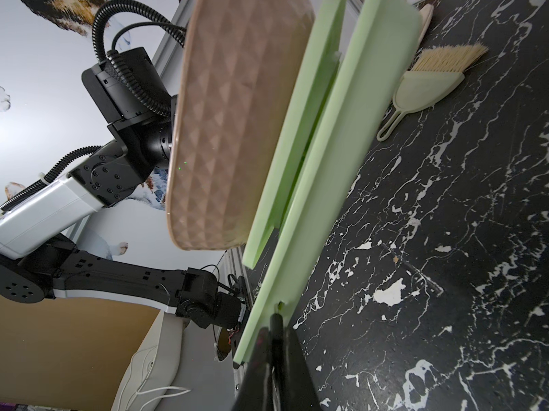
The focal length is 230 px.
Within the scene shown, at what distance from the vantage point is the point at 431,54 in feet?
1.24

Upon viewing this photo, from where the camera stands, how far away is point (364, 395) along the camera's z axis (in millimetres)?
239

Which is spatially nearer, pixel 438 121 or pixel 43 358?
pixel 438 121

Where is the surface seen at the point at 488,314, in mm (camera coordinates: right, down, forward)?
(181, 86, 188)

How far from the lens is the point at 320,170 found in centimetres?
8.7

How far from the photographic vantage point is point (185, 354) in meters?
0.69

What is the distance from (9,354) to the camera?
33.89 inches

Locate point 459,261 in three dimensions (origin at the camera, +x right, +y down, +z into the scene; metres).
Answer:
(0.184, 0.052, 0.223)

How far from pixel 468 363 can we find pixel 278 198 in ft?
0.72

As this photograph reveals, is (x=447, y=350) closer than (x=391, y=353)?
Yes

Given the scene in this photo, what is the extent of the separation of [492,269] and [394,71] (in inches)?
8.54

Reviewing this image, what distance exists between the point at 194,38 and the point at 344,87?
0.06 metres

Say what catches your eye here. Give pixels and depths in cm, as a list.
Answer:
- black plug (276,322): 9.4 cm

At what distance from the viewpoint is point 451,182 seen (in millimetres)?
265

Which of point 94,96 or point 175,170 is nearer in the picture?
point 175,170

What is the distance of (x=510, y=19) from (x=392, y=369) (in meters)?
0.43

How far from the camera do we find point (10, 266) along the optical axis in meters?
0.33

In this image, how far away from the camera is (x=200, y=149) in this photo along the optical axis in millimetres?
100
